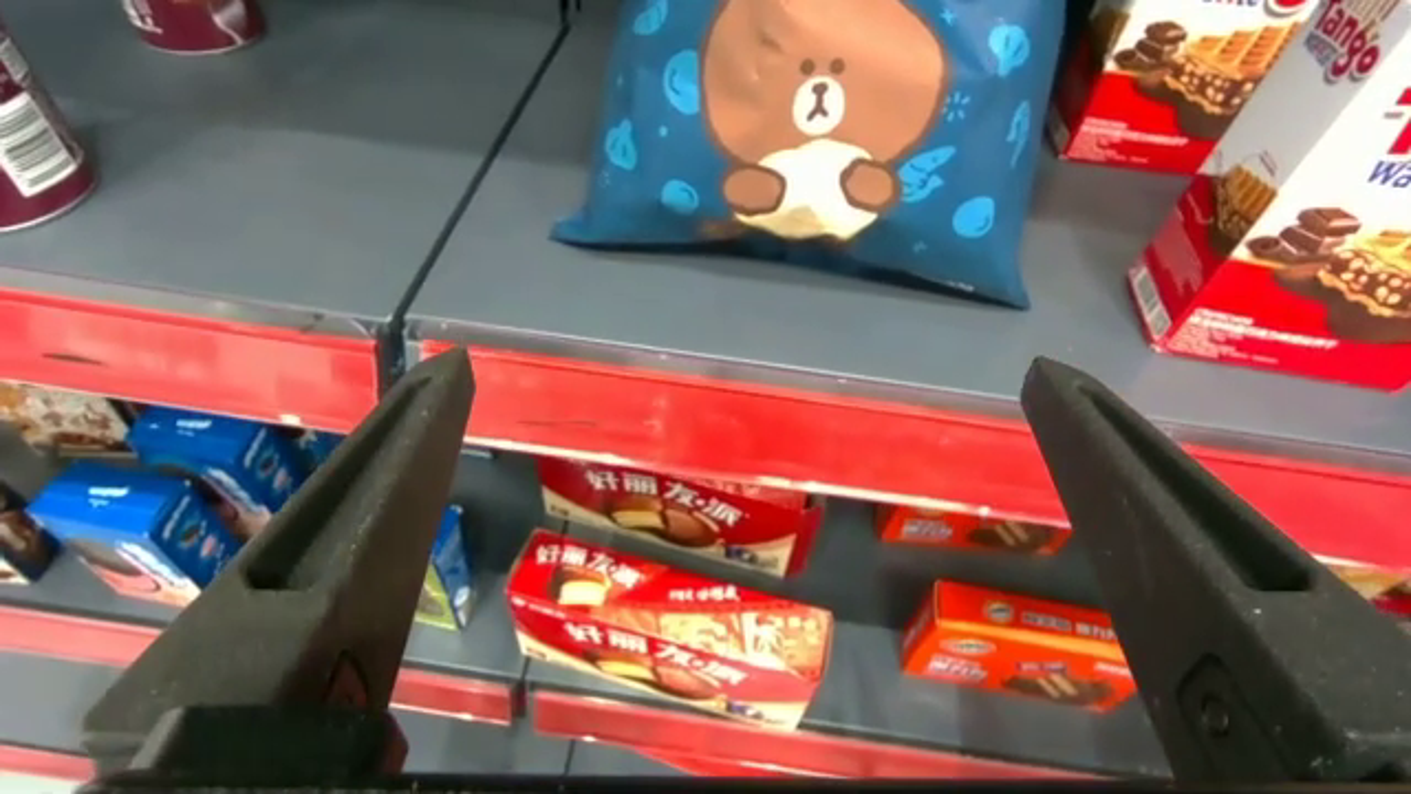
- From the camera's point of view, is the maroon chip can at (51, 177) or the red wafer box at (697, 640) farther away?
- The red wafer box
- Actual length of the red wafer box at (697, 640), please. I need it in inches. Round it.
- 10 inches
